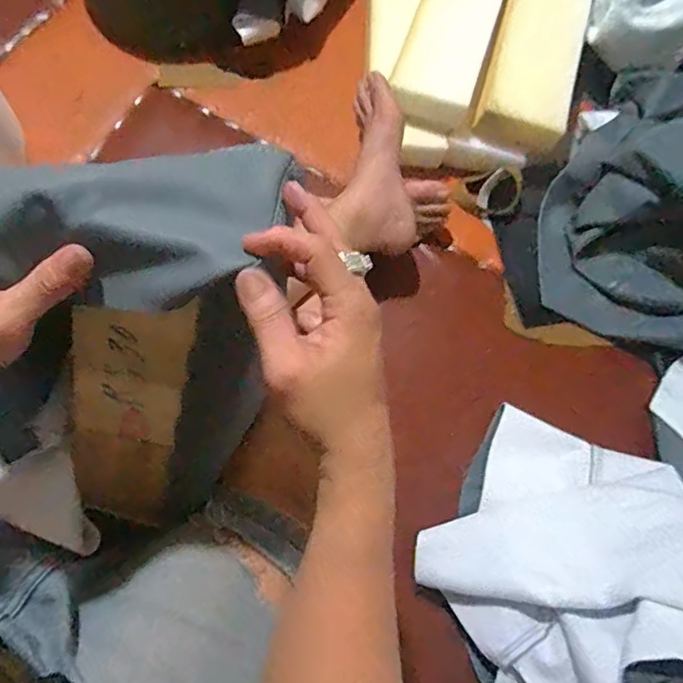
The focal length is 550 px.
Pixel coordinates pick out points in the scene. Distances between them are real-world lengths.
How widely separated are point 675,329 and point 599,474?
251mm

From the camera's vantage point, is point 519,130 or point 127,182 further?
point 519,130

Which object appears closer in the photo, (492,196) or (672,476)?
(672,476)

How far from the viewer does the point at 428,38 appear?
0.84 m

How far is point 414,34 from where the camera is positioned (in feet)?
2.71

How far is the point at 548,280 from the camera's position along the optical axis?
2.874ft

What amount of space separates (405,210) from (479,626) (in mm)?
500

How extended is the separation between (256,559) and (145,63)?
2.576 ft

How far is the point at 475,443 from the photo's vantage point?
747 mm

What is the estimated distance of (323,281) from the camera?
31.0cm

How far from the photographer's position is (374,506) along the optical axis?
1.056 ft

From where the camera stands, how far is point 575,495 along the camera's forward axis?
67.8 cm

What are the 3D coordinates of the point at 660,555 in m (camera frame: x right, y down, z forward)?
(0.324, 0.217, 0.608)

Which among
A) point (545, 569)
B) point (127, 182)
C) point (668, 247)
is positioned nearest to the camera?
point (127, 182)

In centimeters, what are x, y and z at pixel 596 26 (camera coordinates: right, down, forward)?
(38.4, -48.0, 85.7)

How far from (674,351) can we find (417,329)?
13.57 inches

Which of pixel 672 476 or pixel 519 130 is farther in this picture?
pixel 519 130

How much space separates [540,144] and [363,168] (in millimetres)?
281

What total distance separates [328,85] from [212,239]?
738 mm

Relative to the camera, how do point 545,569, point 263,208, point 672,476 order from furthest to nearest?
point 672,476 > point 545,569 > point 263,208

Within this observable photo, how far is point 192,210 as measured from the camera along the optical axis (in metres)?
0.32

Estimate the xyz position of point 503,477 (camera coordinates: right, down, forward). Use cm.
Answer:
(19.7, 16.7, 70.9)

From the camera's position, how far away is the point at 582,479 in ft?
2.28
